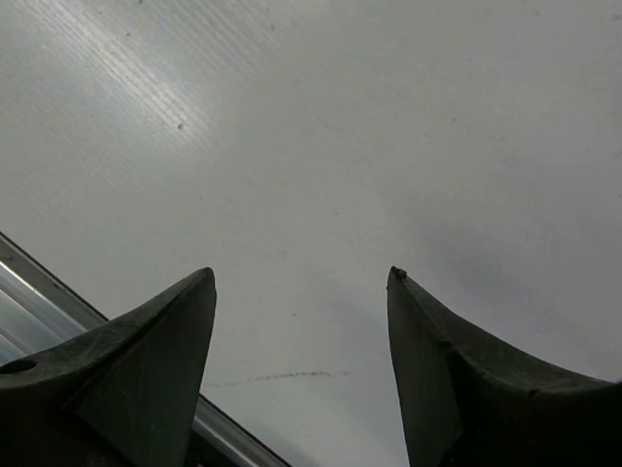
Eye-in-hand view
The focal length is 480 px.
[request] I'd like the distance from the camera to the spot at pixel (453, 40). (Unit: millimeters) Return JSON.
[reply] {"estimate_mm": 263}
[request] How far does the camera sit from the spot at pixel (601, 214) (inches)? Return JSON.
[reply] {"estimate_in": 11.0}
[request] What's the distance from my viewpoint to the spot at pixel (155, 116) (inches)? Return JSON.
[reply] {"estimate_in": 11.4}
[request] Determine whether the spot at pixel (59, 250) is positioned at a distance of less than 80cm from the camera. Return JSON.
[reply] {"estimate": true}
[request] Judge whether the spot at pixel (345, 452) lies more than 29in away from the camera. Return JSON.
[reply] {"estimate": false}
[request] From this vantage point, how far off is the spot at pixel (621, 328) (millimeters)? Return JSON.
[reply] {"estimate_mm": 298}
